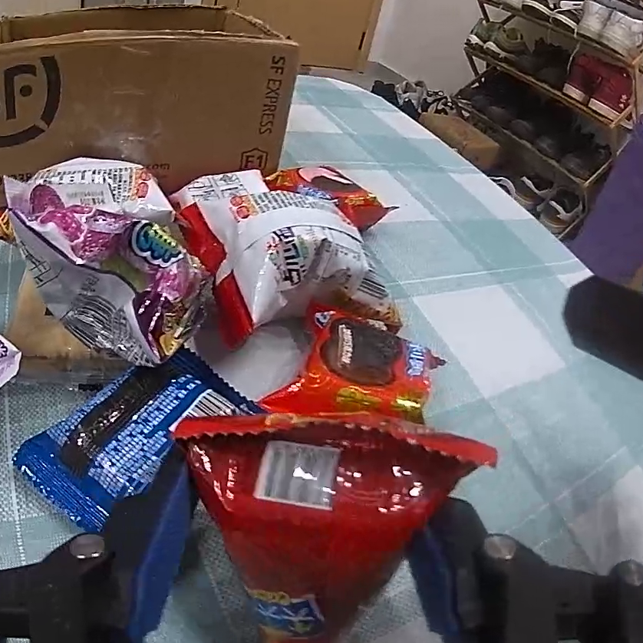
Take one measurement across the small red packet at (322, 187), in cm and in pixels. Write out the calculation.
Actual size ≈ 8.1 cm
Edges: (282, 169), (384, 216)
Size in the image = √((384 - 282)² + (216 - 169)²) = 112 px
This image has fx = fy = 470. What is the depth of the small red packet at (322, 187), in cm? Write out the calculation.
Distance from the camera = focal length × actual size / size in the image = 470 × 8.1 / 112 = 34.0 cm
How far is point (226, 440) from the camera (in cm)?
10.5
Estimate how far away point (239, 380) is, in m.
0.225
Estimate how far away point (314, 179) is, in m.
0.324
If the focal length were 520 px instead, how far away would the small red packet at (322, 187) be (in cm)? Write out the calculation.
Distance from the camera = focal length × actual size / size in the image = 520 × 8.1 / 112 = 37.6 cm
